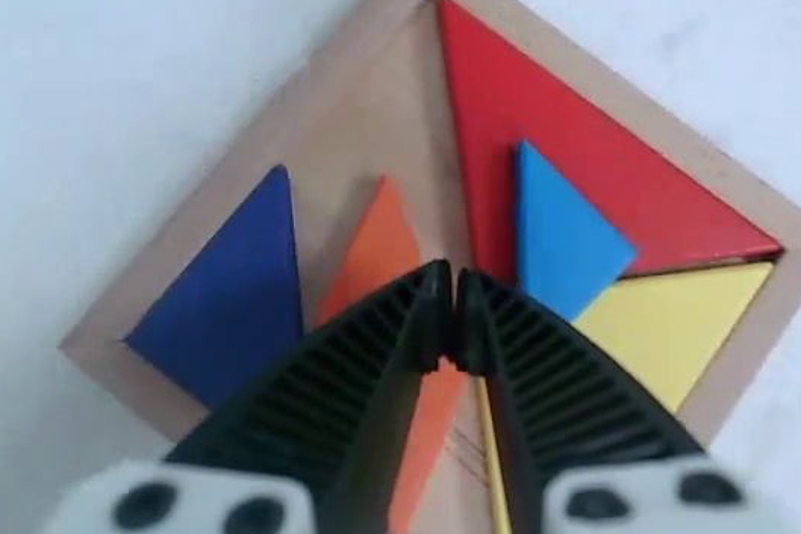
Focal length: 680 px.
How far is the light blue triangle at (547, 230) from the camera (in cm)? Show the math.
True size ~ 2.1 cm
Edges: (516, 263), (583, 195)
Size in the image = sqrt((583 - 516)**2 + (263 - 195)**2) = 95 px
Distance from the camera = focal length * true size / size in the image = 680 * 2.1 / 95 = 15.0 cm
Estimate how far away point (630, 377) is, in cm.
9.5
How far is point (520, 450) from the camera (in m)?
0.085
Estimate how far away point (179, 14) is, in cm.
15.6
